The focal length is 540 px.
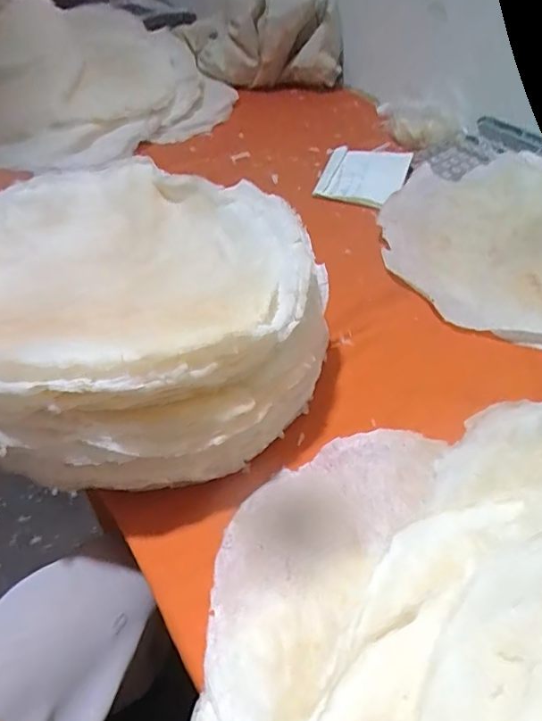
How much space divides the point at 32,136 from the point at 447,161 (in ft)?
2.234

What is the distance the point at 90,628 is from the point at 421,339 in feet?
1.506

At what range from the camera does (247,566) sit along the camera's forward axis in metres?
0.429

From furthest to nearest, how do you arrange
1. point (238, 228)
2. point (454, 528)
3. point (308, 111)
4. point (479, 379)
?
point (308, 111) > point (479, 379) > point (238, 228) > point (454, 528)

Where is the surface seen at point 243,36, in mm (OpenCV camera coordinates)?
(-55, -611, 1077)

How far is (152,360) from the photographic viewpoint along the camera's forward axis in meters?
0.377

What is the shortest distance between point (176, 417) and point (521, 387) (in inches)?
15.60

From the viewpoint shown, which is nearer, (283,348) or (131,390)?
(131,390)

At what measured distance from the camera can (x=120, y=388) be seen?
376 mm

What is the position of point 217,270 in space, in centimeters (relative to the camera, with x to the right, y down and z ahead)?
(-5.2, -8.4, 52.3)

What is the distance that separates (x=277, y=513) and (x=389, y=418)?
6.92 inches

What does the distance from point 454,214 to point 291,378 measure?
39.6 cm

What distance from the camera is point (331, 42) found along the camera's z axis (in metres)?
1.112

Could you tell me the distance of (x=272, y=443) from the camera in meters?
0.523

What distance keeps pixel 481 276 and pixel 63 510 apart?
887 millimetres

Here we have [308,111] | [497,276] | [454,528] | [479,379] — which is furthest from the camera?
[308,111]

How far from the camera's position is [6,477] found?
1.085 meters

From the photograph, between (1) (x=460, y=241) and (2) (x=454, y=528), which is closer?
(2) (x=454, y=528)

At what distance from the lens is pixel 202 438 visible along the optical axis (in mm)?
426

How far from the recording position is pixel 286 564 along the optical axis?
0.431 meters

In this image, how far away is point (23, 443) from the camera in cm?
39.5

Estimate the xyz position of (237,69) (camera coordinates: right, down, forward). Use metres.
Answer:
(-0.070, -0.577, 1.128)
